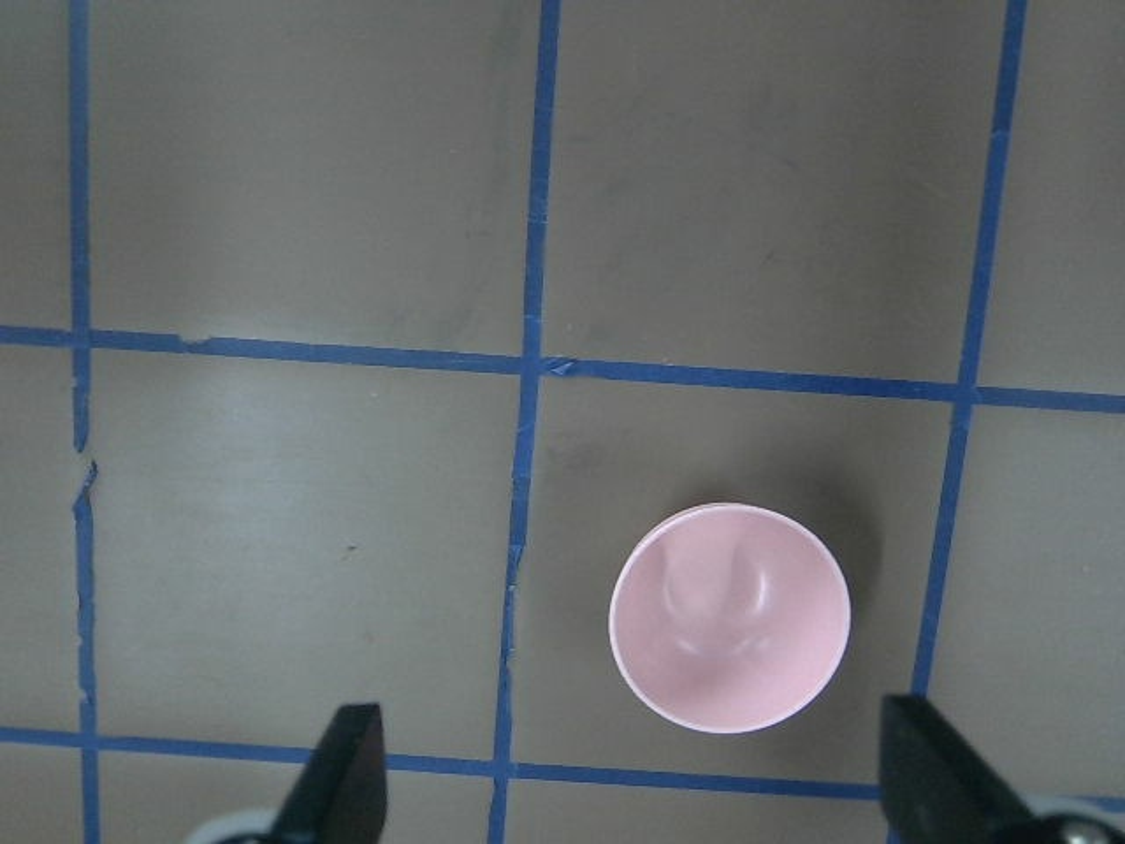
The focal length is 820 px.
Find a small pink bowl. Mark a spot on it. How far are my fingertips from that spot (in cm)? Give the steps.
Where the fingertips would meet: pixel (627, 718), depth: about 16.0 cm
Small pink bowl: pixel (728, 607), depth: about 46.1 cm
Ahead = object depth - fingertip depth = 46.1 - 16.0 = 30.1 cm
Right of the fingertips: about 8.0 cm
Down from the fingertips: about 4.5 cm
Straight-line distance = sqrt(ahead^2 + right^2 + down^2) = sqrt(30.1^2 + 8.0^2 + 4.5^2) = 31.5 cm
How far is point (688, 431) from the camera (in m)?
0.448
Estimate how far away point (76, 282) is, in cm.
43.7
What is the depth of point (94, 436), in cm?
45.0
